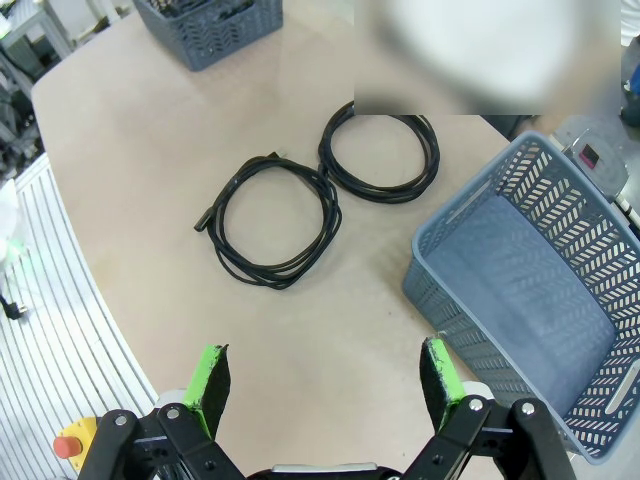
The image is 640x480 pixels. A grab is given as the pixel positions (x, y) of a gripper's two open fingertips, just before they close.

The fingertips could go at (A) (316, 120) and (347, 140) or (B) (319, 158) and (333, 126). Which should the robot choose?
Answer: A

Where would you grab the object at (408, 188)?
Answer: [[420, 154], [444, 160]]

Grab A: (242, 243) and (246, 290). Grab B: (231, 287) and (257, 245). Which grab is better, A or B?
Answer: B

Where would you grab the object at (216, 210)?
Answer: [[307, 239], [334, 256]]

